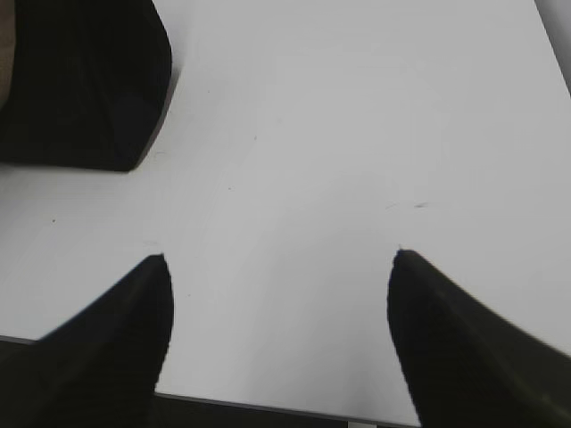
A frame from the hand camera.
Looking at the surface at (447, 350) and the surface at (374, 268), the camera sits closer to the surface at (447, 350).
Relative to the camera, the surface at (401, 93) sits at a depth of 47.1 centimetres.
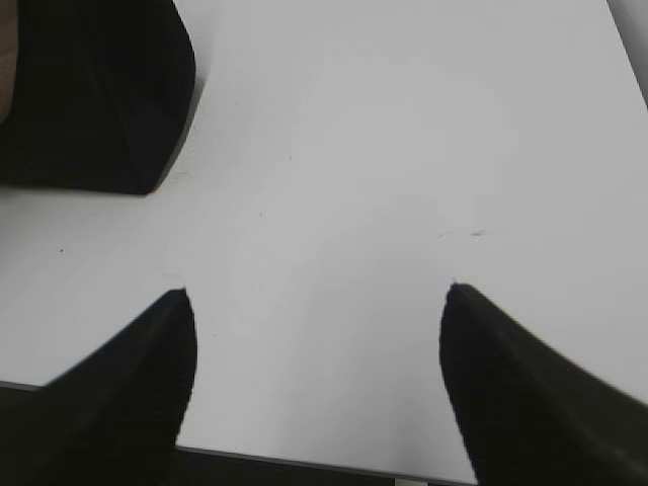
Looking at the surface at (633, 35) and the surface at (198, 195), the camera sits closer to the surface at (198, 195).
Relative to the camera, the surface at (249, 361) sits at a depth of 33.7 centimetres.
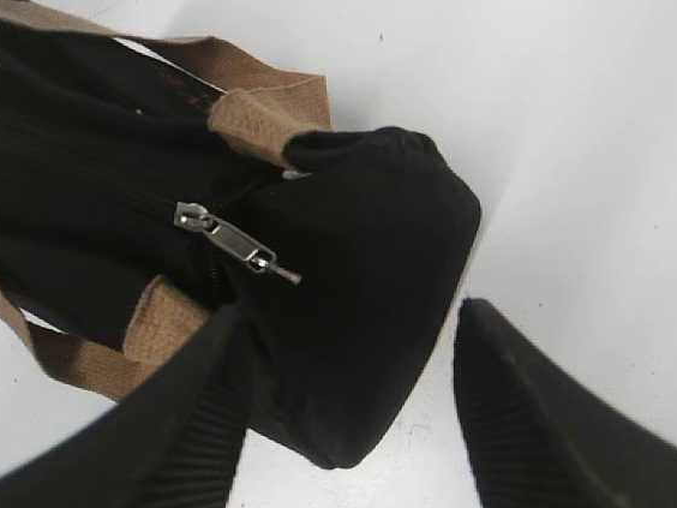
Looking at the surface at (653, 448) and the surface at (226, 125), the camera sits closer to the surface at (653, 448).
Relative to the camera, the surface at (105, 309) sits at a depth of 17.8 centimetres.
